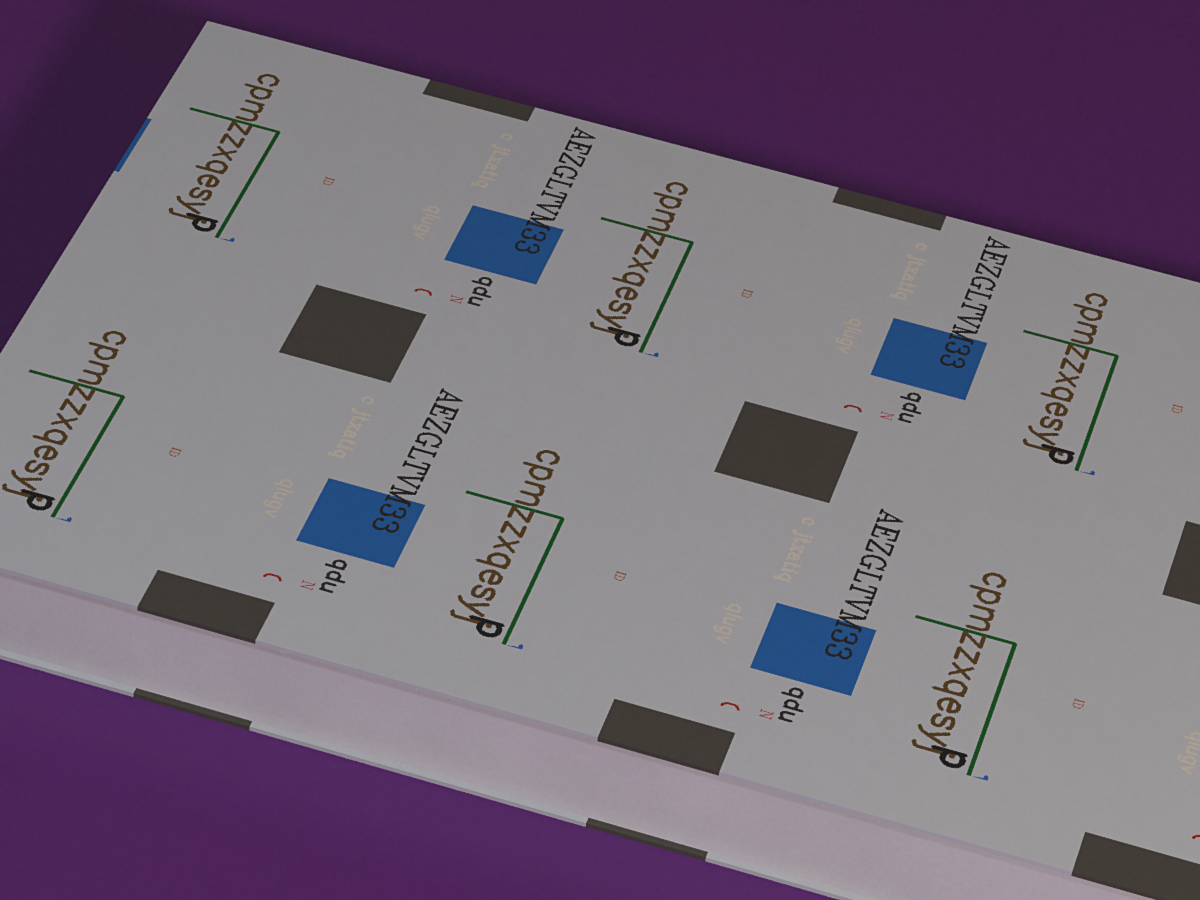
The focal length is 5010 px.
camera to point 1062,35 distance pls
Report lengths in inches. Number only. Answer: 43.4
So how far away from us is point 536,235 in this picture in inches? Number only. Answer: 39.3
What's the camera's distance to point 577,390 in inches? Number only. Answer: 37.9
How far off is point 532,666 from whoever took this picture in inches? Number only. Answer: 35.7
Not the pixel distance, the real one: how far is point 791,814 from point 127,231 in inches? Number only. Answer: 7.5
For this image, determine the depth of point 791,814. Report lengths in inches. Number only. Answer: 35.2
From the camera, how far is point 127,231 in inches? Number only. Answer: 38.8
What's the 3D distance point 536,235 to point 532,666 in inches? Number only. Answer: 4.8
